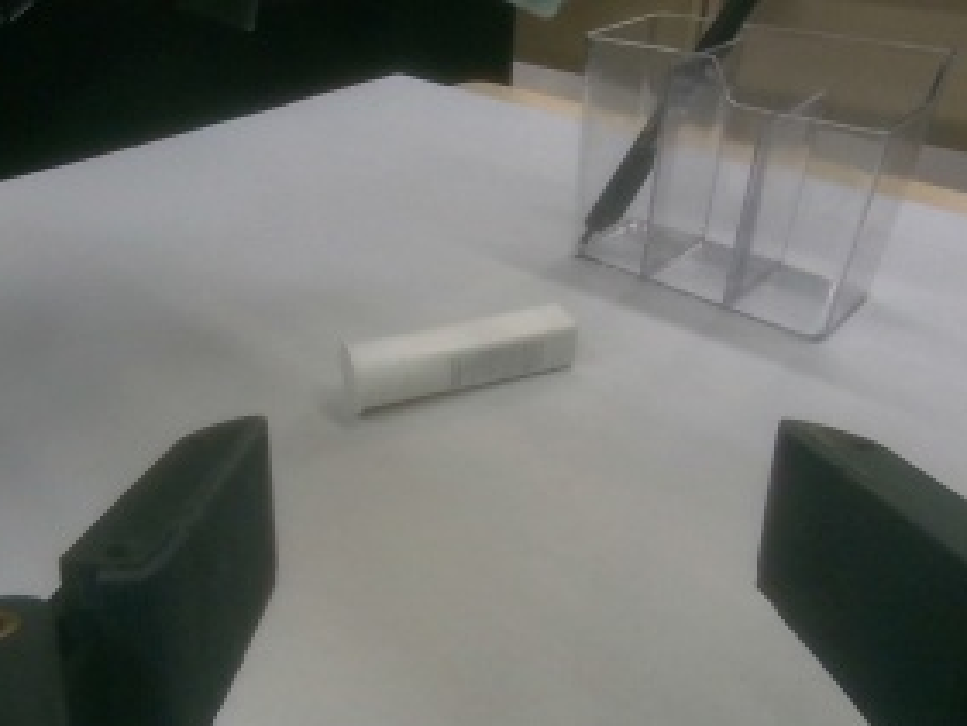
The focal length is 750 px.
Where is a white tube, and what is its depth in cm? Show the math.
Pixel: (462, 356)
Edges: (346, 379), (576, 335)
Apparent size = √((576 - 346)² + (379 - 335)²) = 234 px
Actual size ≈ 9.0 cm
Distance = focal length × actual size / apparent size = 750 × 9.0 / 234 = 28.8 cm
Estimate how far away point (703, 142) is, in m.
0.296
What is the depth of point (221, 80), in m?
1.018
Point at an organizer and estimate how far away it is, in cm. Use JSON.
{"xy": [793, 190], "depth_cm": 28.1}
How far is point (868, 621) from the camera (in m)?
0.080
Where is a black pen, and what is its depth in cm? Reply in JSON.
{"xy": [652, 146], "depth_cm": 31.2}
